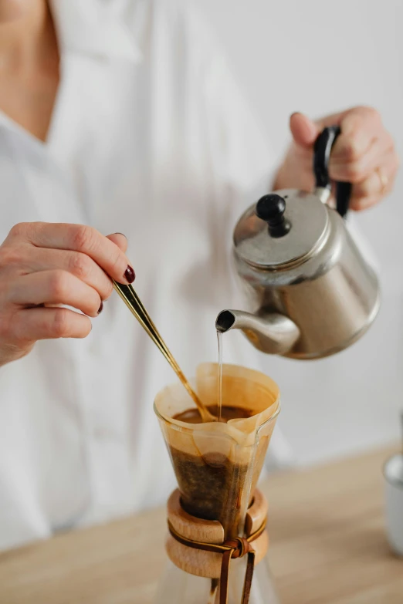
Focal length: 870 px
Q1. So which is further, the kettle lid near [281, 228] or the point at [66, 49]? Reply in plain English.
A1. The point at [66, 49] is farther.

Q2. What's the camera depth reading for the stainless steel kettle near [302, 270]? Reply in plain English.
A2. The camera is 63.7 centimeters from the stainless steel kettle near [302, 270].

Q3. How far is the paper coffee filter near [220, 443] from where the picture was taken? Reply in plain English.
A3. 56.0 centimeters or so.

Q4. Distance of the point at [14, 89] relative to the kettle lid near [281, 228]? Reply in plain English.
A4. I get 35.3 centimeters.

